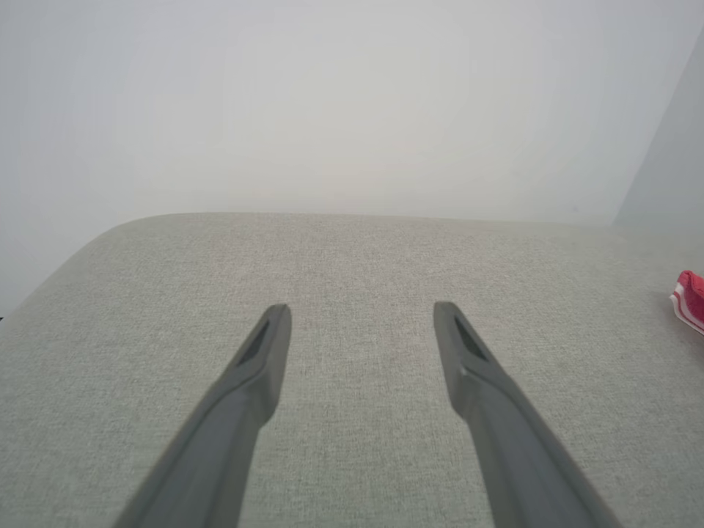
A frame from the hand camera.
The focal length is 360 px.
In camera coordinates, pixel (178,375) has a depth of 24.9 centimetres.
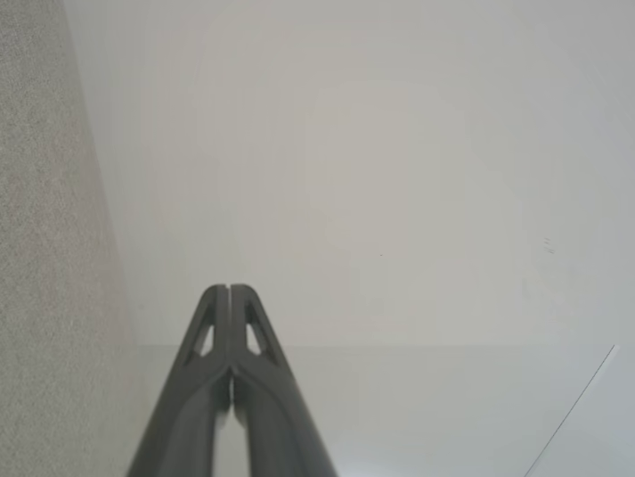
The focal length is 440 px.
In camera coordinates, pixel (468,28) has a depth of 54.0 centimetres.
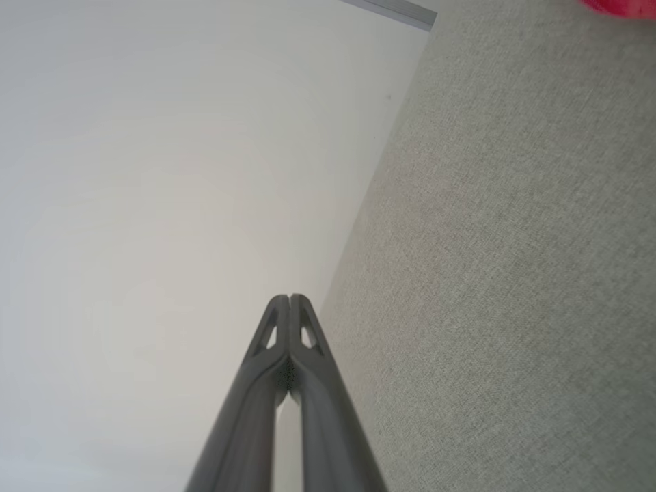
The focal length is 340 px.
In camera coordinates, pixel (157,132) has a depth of 54.0 centimetres.
